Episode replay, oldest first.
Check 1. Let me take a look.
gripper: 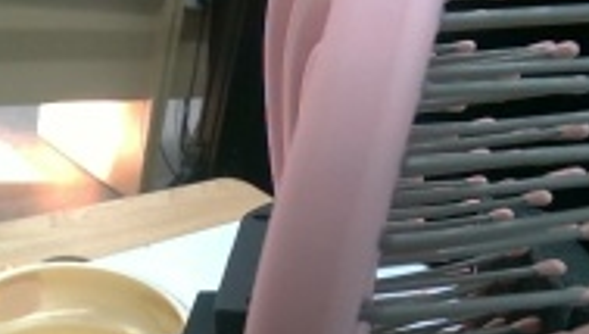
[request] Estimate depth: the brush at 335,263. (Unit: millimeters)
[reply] approximately 58 millimeters
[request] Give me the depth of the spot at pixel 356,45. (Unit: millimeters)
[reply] approximately 58 millimeters
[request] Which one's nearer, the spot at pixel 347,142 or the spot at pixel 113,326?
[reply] the spot at pixel 347,142
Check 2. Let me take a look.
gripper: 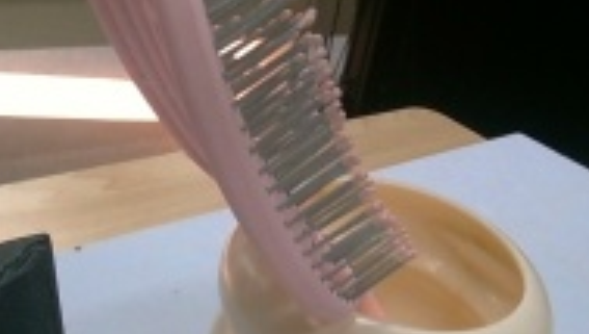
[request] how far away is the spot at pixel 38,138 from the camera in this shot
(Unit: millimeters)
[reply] approximately 1781 millimeters
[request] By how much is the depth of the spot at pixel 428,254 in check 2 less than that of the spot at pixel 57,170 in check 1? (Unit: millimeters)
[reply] 1793 millimeters
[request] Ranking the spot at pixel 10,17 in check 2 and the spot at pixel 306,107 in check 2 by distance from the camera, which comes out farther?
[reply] the spot at pixel 10,17 in check 2
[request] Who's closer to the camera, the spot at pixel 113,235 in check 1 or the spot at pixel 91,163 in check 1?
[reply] the spot at pixel 113,235 in check 1
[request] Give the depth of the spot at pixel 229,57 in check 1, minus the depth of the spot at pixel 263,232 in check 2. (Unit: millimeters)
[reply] 1404 millimeters
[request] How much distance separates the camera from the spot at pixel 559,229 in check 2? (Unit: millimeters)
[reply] approximately 437 millimeters
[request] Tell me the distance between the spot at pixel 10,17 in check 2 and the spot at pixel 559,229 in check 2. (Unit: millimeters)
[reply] approximately 1278 millimeters
